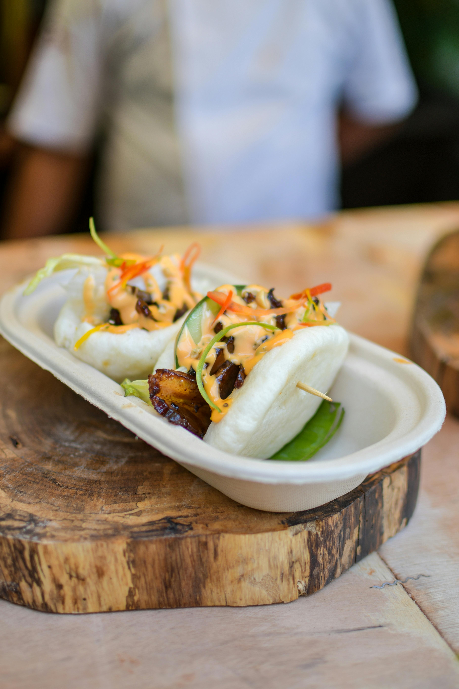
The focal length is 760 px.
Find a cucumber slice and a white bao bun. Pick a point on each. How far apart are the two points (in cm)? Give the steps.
Cucumber slice: at (196, 322), depth ≈ 41.0 cm
White bao bun: at (280, 393), depth ≈ 37.2 cm
Gap across the image ≈ 5.5 cm
Depth gap = 41.0 − 37.2 = 3.8 cm
Straight-line distance = √(gap across the image² + depth gap²) = √(5.5² + 3.8²) = 6.7 cm
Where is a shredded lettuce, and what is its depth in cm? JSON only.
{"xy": [61, 266], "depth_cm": 47.4}
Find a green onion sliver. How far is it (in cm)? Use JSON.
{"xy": [210, 347], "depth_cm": 38.9}
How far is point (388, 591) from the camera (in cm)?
38.8
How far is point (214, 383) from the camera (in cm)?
38.5
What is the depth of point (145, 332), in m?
0.432
